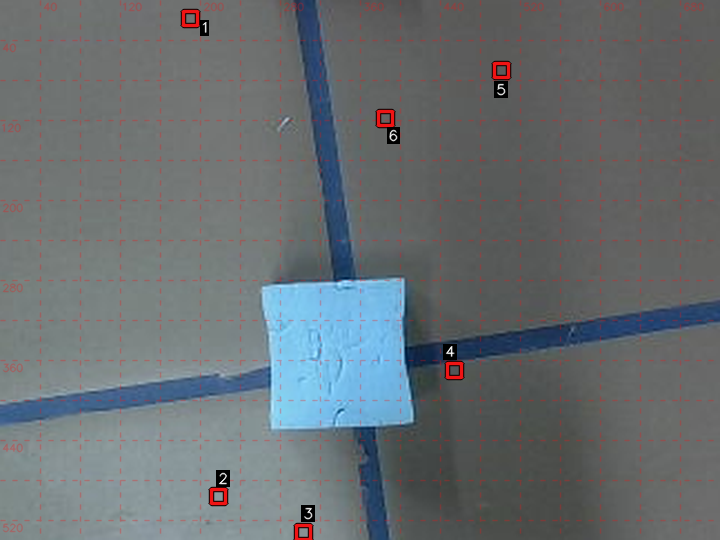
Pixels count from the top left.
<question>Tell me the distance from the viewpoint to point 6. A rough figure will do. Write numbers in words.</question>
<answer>nineteen inches</answer>
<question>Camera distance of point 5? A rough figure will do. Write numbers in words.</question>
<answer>nineteen inches</answer>
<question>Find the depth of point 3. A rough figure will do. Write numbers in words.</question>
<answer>nineteen inches</answer>
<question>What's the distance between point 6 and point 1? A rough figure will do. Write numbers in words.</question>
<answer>four inches</answer>
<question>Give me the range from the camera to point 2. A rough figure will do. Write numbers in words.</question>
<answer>nineteen inches</answer>
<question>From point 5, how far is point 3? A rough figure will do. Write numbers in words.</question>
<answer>nine inches</answer>
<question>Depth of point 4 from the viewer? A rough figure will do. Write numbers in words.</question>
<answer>nineteen inches</answer>
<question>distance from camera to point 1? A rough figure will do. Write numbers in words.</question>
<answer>nineteen inches</answer>
